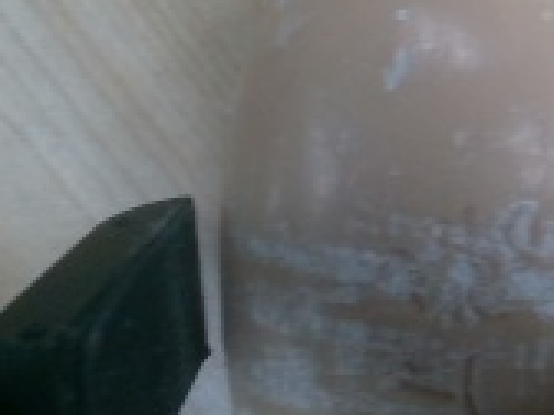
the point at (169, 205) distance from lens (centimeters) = 8.8
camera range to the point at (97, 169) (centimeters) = 11.3
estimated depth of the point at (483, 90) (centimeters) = 6.5
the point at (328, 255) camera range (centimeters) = 7.2
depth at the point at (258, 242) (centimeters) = 7.6
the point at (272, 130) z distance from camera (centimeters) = 7.5
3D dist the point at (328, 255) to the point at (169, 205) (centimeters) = 2.4
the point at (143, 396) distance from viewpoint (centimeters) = 7.5
